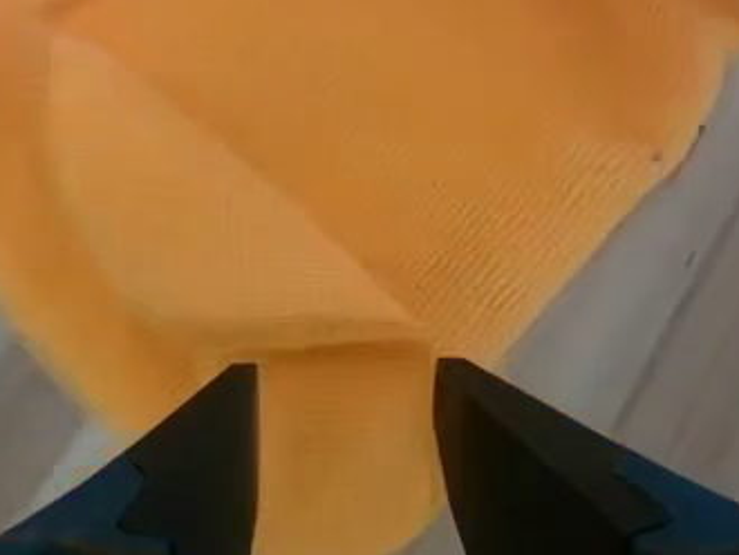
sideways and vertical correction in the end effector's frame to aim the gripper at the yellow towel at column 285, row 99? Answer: 0.8 cm left; 3.4 cm up
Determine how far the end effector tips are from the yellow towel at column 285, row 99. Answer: approximately 8.7 cm
